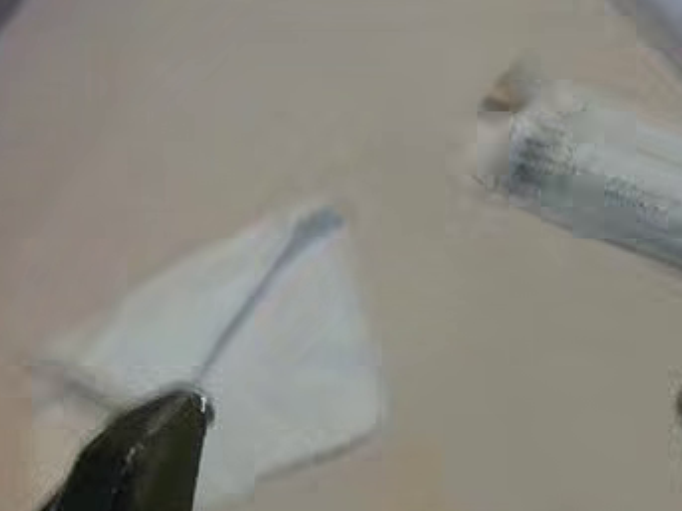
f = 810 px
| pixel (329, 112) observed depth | 284 mm. |
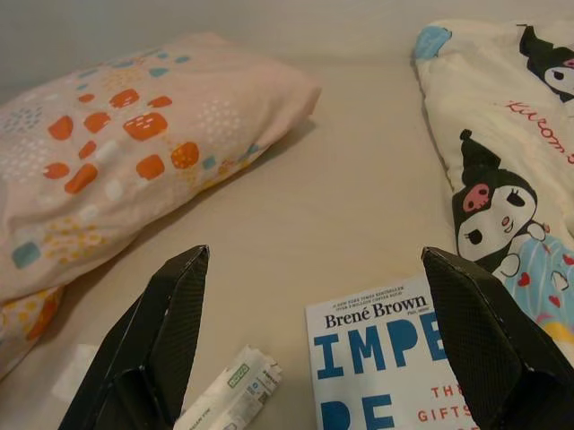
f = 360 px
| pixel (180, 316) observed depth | 84 mm. |
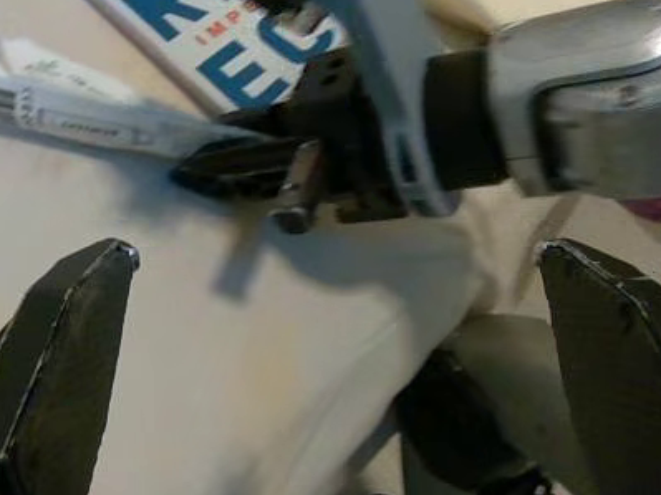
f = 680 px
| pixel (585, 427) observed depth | 96 mm. |
